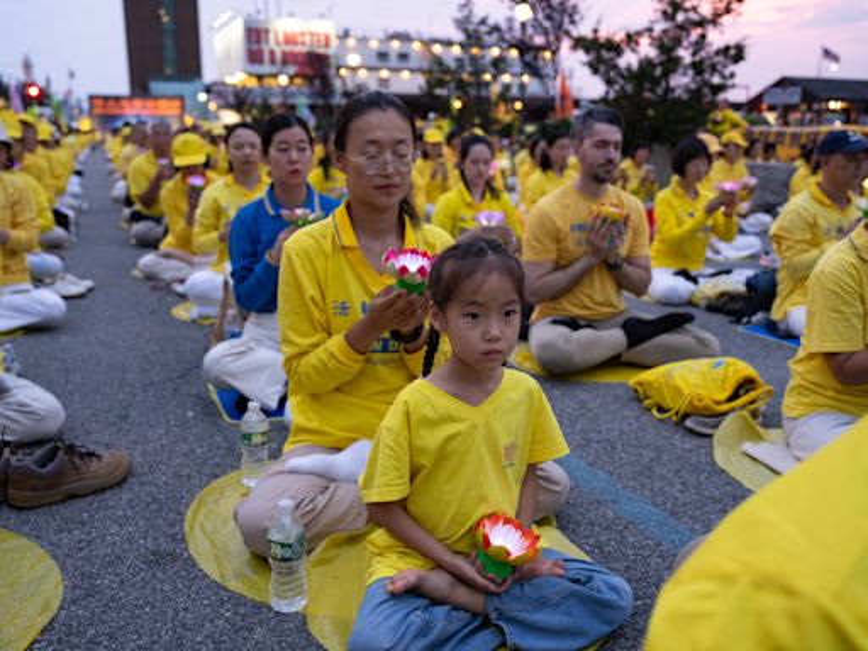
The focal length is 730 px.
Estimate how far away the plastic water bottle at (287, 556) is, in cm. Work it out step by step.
Edge pixels: (284, 499), (289, 613)
True size ≈ 40.2 cm
Size in the image = √((289 - 284)² + (613 - 499)²) = 114 px
Distance = focal length · true size / size in the image = 730 · 40.2 / 114 = 257.4 cm
